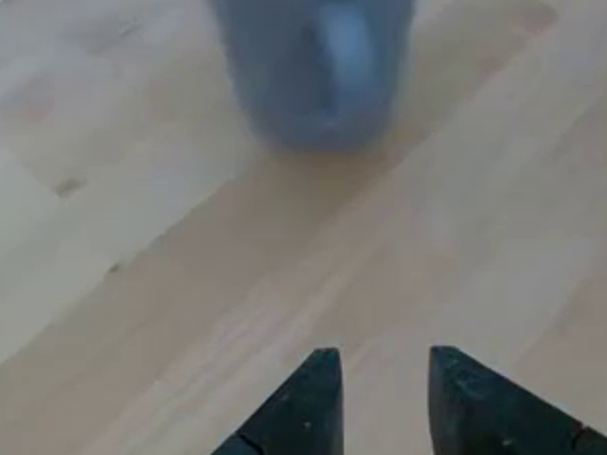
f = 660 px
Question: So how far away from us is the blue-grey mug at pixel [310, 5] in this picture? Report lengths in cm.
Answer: about 21.9 centimetres

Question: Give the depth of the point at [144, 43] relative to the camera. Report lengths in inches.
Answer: about 13.5 inches

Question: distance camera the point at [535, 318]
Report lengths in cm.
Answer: about 24.4 centimetres

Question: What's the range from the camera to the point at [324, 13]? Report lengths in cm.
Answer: about 22.0 centimetres

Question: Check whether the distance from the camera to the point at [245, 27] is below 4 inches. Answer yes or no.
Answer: no

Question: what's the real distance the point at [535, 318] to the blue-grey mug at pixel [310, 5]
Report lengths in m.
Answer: about 0.140 metres

